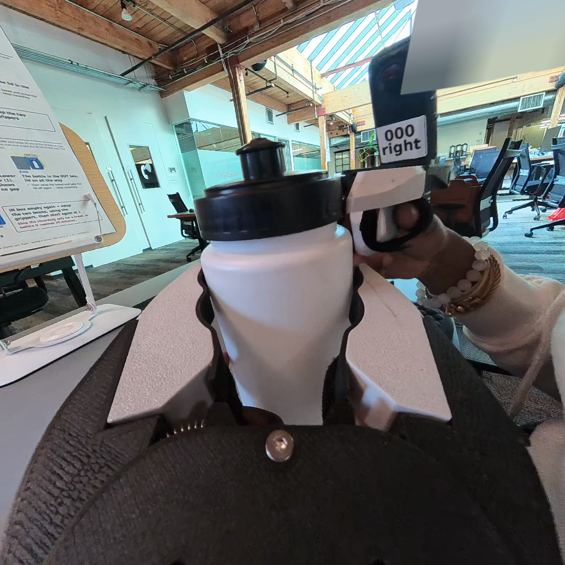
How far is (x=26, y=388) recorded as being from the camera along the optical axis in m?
0.319

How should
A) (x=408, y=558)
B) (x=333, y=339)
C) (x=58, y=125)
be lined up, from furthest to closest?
(x=58, y=125)
(x=333, y=339)
(x=408, y=558)

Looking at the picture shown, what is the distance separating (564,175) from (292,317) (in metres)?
3.853

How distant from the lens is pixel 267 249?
0.086 m

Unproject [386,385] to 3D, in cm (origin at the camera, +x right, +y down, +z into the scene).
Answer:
(2.8, 2.8, 6.5)

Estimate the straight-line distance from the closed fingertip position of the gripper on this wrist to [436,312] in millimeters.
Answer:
304

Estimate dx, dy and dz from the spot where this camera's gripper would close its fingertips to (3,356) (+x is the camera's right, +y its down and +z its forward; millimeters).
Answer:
(-465, 134, 252)

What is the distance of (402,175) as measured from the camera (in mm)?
111

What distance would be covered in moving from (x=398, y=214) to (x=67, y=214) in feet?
1.765

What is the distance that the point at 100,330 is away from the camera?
44.0 centimetres

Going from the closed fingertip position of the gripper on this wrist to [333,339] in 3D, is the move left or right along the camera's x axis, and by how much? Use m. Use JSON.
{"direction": "right", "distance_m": 0.024}

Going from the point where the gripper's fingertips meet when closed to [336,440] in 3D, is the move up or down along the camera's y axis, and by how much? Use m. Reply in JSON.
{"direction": "down", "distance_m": 0.043}

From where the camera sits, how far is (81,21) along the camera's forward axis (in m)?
3.226

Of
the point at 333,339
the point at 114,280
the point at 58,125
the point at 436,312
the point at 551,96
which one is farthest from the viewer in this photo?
the point at 551,96

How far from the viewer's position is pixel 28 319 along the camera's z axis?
93.35 inches

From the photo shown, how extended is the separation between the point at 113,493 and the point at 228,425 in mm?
22

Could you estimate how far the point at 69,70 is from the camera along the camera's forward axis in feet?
11.764

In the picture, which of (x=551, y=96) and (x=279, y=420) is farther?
(x=551, y=96)

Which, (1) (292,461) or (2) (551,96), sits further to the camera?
(2) (551,96)

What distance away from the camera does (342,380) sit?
0.247 ft

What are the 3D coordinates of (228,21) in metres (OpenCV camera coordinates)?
(-0.864, -4.155, 3.771)

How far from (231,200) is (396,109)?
0.609ft

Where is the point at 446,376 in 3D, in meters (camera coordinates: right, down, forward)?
(0.047, 0.027, 0.067)

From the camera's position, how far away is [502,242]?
104.41 inches

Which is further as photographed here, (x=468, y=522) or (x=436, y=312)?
(x=436, y=312)

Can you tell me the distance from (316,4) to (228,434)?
4.983 m

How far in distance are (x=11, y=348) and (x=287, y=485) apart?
1.966 feet
